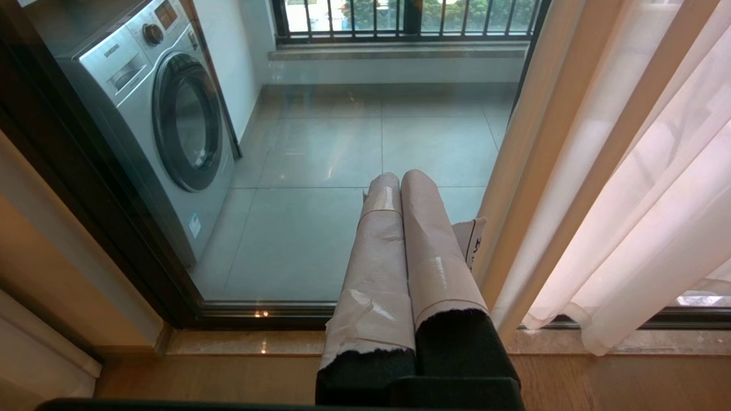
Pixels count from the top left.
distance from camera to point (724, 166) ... 28 inches
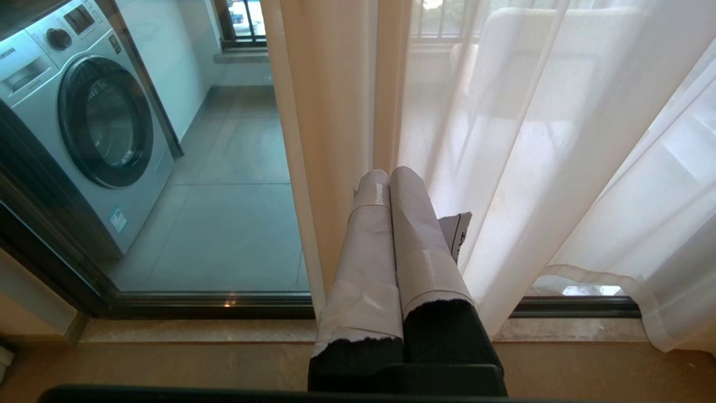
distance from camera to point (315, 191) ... 21 inches
